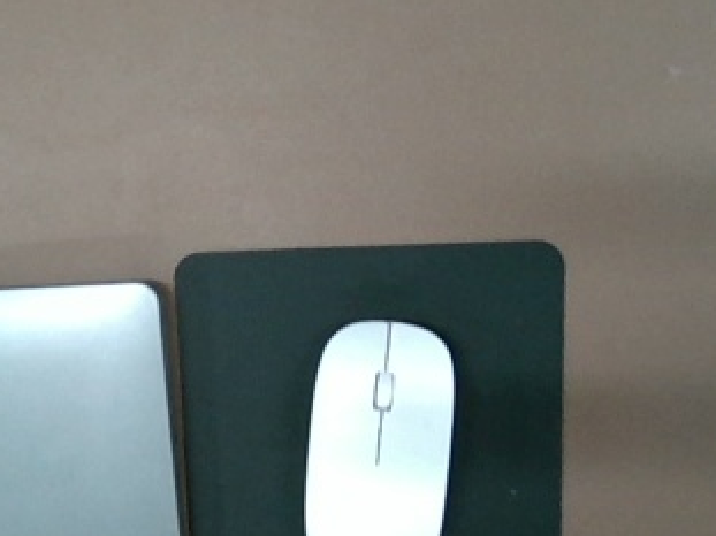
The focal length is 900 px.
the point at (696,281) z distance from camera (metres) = 0.378
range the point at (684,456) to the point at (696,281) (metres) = 0.073
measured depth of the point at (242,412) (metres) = 0.392
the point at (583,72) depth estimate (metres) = 0.372
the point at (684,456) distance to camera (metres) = 0.384
